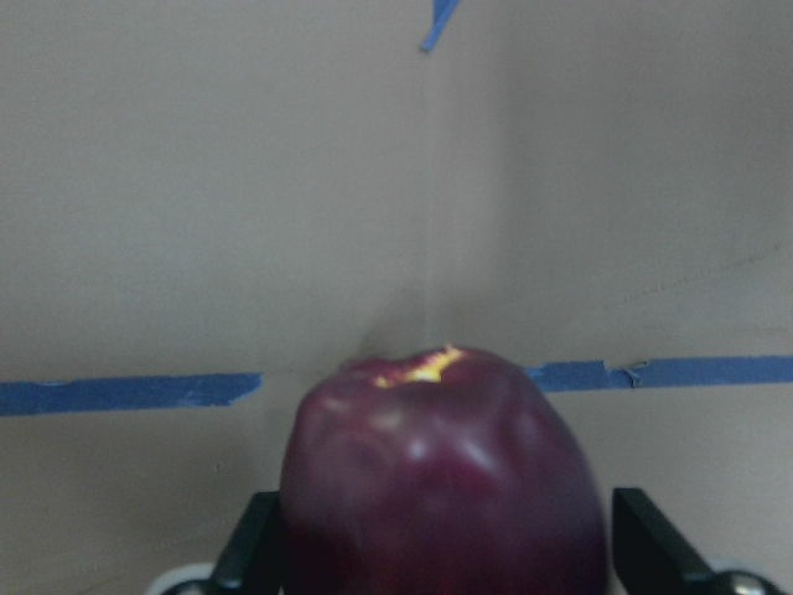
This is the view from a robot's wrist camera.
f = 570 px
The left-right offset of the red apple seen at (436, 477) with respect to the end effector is 0.3 cm left.
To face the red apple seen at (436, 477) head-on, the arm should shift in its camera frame up.
